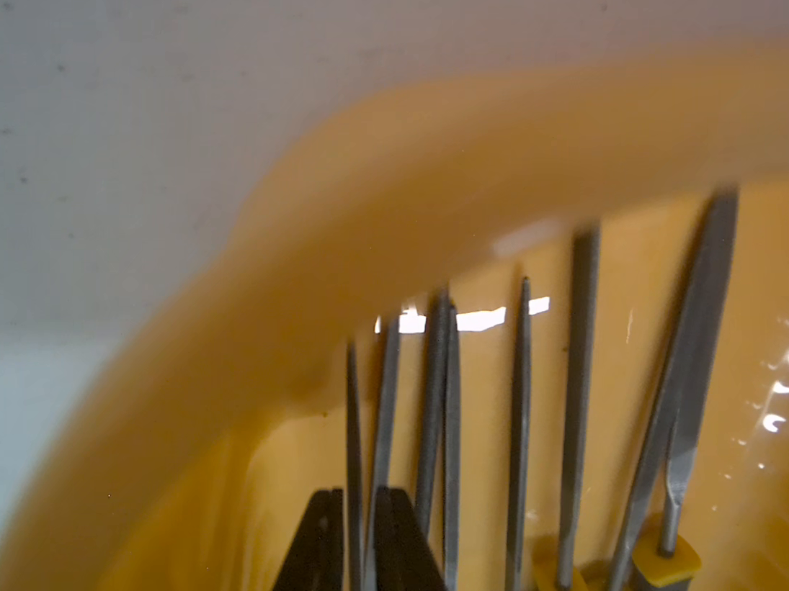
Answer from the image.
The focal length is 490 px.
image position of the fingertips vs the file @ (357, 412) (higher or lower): lower
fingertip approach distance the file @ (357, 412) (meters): 0.02
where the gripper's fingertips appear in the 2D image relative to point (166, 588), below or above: above
